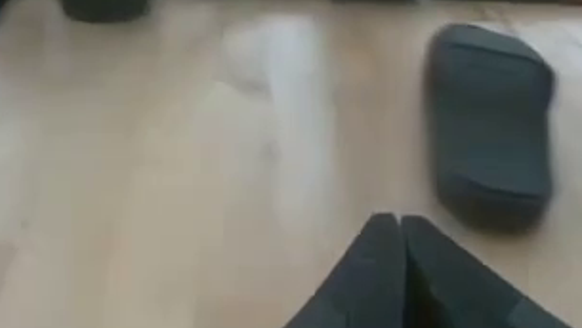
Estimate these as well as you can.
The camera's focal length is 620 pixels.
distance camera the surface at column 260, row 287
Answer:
33.3cm.
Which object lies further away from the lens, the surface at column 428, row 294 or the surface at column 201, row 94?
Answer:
That's the surface at column 201, row 94.
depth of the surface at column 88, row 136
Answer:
Roughly 43.5cm.
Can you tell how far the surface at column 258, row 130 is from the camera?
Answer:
It's 45.0cm away.
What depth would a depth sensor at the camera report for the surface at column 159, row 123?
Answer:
45.1cm from the camera.
